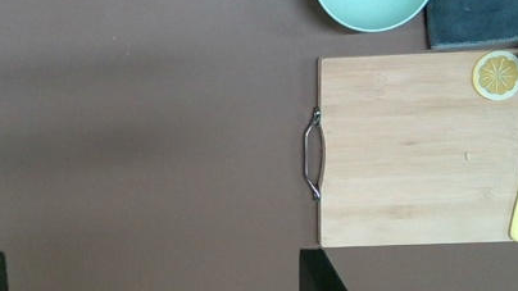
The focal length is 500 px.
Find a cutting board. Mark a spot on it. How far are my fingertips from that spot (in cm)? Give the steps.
Where the fingertips would meet: pixel (155, 258), depth ≈ 16.4 cm
Cutting board: pixel (422, 153), depth ≈ 58.7 cm
Forward = object depth - fingertip depth = 58.7 - 16.4 = 42.3 cm
Right of the fingertips ≈ 29.0 cm
Down from the fingertips ≈ 3.0 cm
Total distance = sqrt(forward^2 + right^2 + down^2) = sqrt(42.3^2 + 29.0^2 + 3.0^2) = 51.4 cm
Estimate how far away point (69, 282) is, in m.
0.64
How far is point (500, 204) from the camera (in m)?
0.60
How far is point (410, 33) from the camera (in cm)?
57.7
